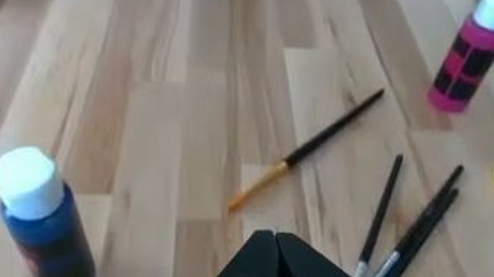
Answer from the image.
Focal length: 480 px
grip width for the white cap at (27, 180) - 2.5cm.
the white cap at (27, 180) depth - 20.3cm.
